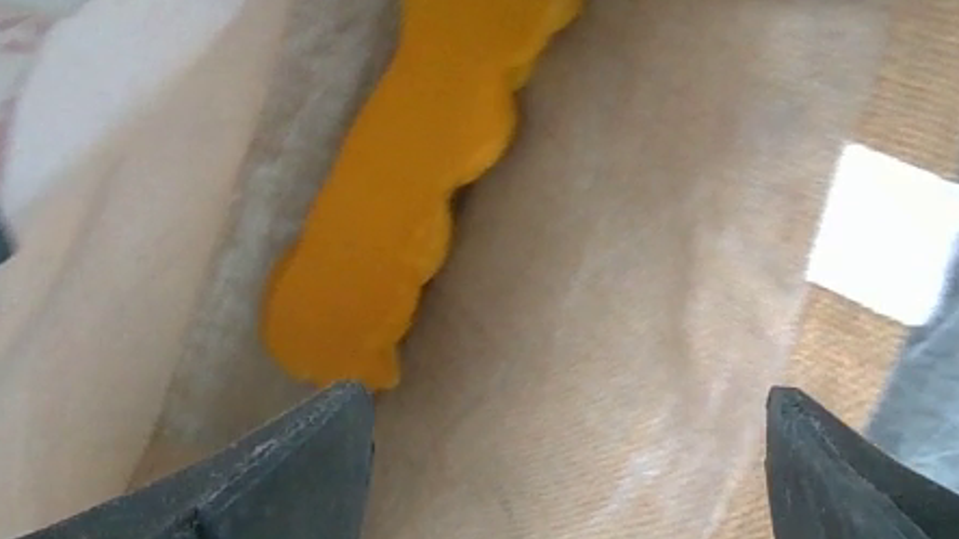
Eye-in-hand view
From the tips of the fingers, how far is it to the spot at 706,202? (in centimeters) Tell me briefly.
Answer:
15.6 centimetres, roughly.
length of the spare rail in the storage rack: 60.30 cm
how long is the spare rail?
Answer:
60.30 cm
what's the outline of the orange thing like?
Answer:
It's long and narrow with a rounded end and a wavy, scalloped edge along one side.
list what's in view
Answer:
An orange wavy-edged piece, a brown ribbed surface, clear and pale sheet-like material, a white four-sided patch, some grey material and two dark gripper fingers.
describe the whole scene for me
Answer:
A close, slightly blurry view looks down on a brown, faintly ribbed surface with a clear plastic-like sheet over part of it. A long orange piece with a scalloped edge lies near the top, with pale translucent material on the left and a white patch and some grey material on the right. Two dark gripper fingers poke in from the bottom.
